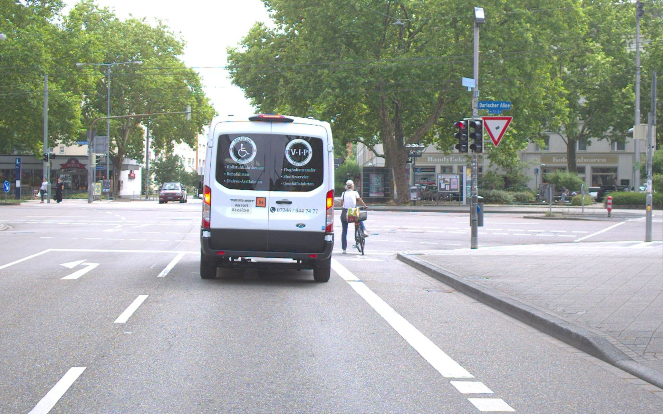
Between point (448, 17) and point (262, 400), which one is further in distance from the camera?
point (448, 17)

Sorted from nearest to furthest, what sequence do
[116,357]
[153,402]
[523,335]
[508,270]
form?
[153,402] < [116,357] < [523,335] < [508,270]

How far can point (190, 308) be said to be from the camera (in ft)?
46.3

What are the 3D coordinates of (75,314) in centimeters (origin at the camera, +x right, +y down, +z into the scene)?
(-287, 125, 1337)

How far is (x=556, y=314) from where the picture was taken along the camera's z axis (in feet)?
43.9

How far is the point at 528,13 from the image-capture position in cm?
6895

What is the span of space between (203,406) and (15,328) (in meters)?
4.87

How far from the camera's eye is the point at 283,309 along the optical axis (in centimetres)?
1424

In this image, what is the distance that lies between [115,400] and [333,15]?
205ft

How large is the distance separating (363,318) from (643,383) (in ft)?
15.9

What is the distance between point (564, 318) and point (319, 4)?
60.7 m

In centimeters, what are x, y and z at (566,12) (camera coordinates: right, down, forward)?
(1414, -1127, 7046)

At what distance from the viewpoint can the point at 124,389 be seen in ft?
28.0

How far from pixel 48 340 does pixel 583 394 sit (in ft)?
17.0

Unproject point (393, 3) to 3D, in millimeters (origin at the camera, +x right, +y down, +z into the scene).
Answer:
(3777, -11562, 69188)

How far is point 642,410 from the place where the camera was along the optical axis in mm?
8300

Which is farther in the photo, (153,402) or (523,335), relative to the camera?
(523,335)

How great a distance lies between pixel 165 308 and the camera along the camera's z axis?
45.8ft

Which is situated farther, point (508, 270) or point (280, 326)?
point (508, 270)

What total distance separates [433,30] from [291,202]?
61.8 m

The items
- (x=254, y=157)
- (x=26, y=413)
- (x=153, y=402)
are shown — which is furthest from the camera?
(x=254, y=157)

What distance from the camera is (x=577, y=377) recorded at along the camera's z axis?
9610 mm

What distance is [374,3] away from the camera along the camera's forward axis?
2709 inches
